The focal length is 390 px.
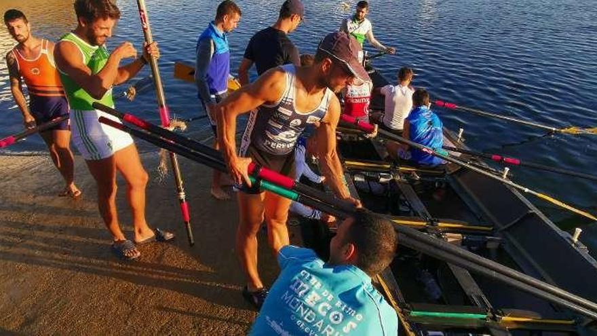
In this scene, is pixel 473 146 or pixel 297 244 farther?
pixel 473 146

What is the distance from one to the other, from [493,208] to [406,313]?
2971 mm

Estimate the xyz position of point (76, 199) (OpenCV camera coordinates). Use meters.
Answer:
(-3.16, 0.45, 5.57)

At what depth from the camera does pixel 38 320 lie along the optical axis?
3645 millimetres

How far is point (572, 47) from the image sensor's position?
18.5m

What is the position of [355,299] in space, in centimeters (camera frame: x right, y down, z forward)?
(27, 62, 185)

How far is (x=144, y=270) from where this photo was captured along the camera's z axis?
425 cm

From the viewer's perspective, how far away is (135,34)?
2131 cm

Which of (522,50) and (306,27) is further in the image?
(306,27)

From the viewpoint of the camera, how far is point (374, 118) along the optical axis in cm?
878

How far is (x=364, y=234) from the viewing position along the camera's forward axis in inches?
80.8

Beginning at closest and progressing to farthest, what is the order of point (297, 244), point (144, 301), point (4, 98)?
point (144, 301) < point (297, 244) < point (4, 98)

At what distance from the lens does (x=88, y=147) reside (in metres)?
3.72

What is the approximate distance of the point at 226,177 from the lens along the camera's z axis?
19.7 ft

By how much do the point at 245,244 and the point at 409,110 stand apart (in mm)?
5212

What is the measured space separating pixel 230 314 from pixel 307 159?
315 centimetres

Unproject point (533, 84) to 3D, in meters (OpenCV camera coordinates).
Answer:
(8.74, -3.10, 14.52)

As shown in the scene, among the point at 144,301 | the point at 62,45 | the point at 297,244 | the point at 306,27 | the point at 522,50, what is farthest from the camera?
the point at 306,27

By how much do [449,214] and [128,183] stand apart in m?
4.67

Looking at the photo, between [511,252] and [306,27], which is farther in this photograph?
[306,27]

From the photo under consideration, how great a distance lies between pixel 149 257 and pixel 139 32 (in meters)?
20.5

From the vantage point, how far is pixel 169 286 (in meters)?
4.07

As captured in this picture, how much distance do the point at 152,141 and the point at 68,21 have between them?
2874 cm
